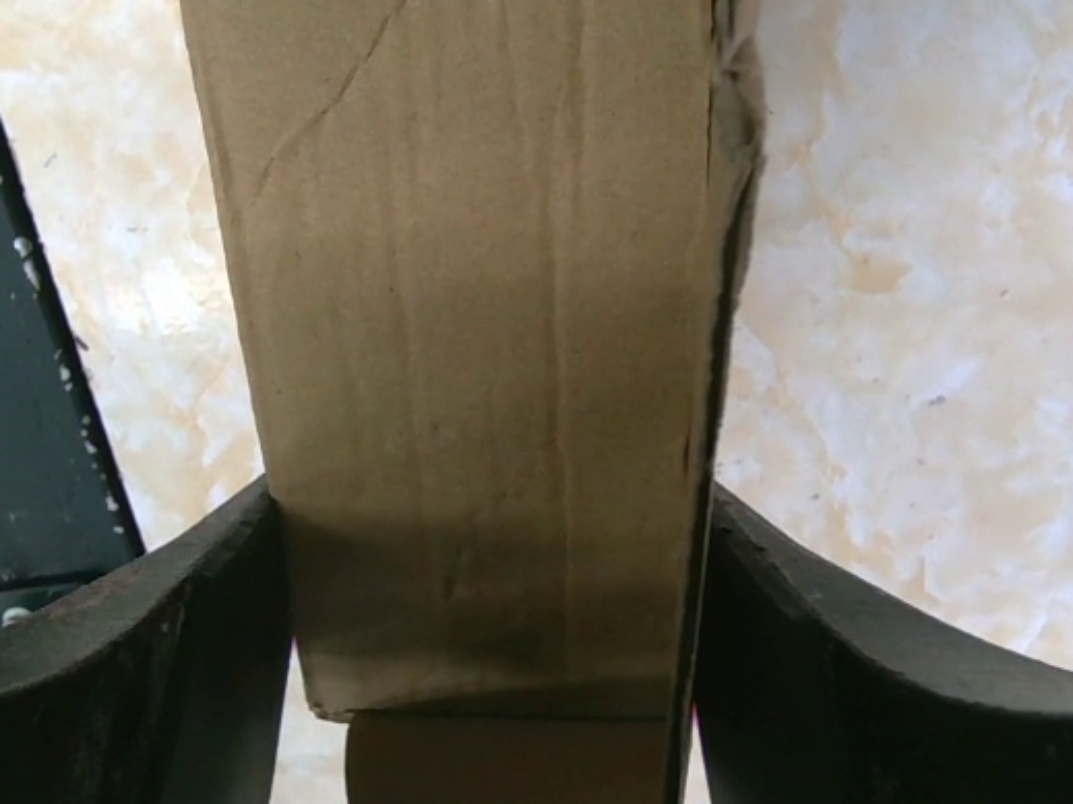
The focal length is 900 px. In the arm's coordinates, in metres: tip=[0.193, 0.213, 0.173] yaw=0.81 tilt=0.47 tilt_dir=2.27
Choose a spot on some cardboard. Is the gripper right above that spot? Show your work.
Cardboard: at (464, 46)
Where the gripper would land: (493, 494)
Offset right in the picture ≈ -0.004 m
Offset up in the picture ≈ 0.071 m
Picture right, in the arm's axes = (cos(yaw), sin(yaw)) = (cos(0.81), sin(0.81)) = (0.689, 0.724)
Picture up, in the arm's axes = (-sin(yaw), cos(yaw)) = (-0.724, 0.689)
Move = offset right × picture right + offset up × picture up = -0.004 × (0.689, 0.724) + 0.071 × (-0.724, 0.689) = (-0.054, 0.046) m
New position = tip + move = (0.193, 0.213) + (-0.054, 0.046) = (0.139, 0.259) m
Distance to move = √((-0.054)² + 0.046²) = 0.071 m
Lined up (within 0.02 m)? 0.071 ≥ 0.02, so no
